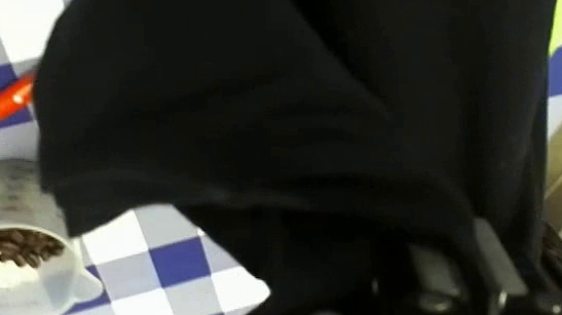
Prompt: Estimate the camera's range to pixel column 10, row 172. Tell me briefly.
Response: It's 48.0 cm away.

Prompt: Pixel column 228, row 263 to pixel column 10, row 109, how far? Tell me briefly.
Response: Estimated: 20.3 cm.

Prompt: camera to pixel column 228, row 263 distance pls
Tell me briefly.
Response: 58.1 cm.

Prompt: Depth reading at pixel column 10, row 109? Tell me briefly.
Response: About 46.5 cm from the camera.

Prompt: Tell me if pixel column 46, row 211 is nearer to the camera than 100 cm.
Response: yes

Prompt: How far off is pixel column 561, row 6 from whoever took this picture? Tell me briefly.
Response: Its depth is about 51.4 cm.

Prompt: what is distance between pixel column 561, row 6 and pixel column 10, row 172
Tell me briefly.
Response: Around 38.0 cm, point to point.

